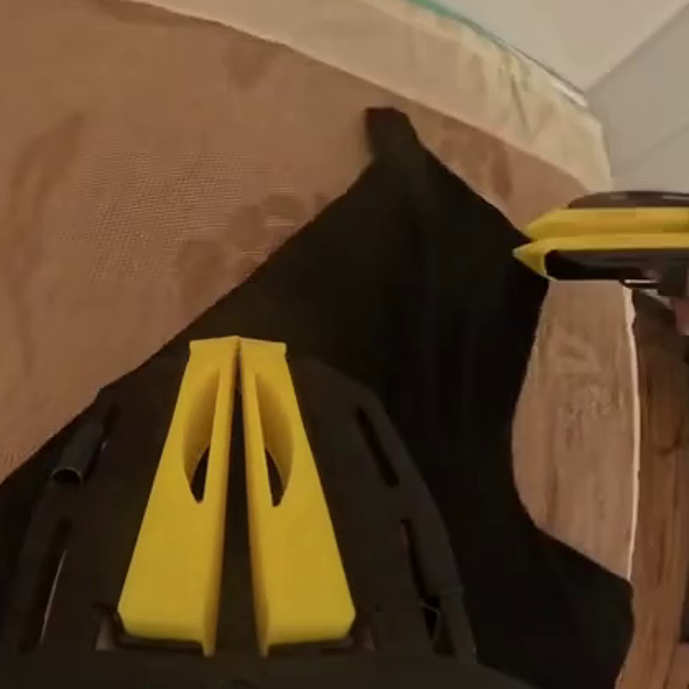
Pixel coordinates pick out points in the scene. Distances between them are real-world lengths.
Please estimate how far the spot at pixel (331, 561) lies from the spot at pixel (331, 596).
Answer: 0.6 centimeters
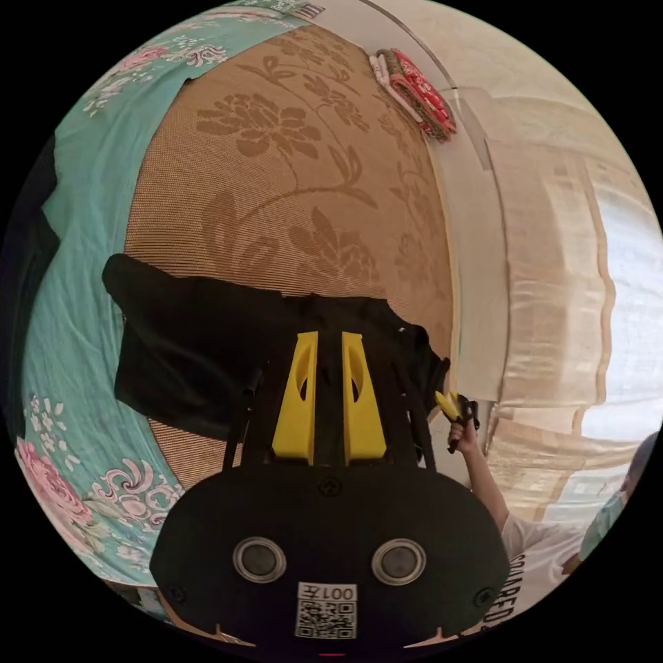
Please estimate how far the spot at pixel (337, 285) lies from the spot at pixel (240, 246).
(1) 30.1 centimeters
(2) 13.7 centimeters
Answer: 2
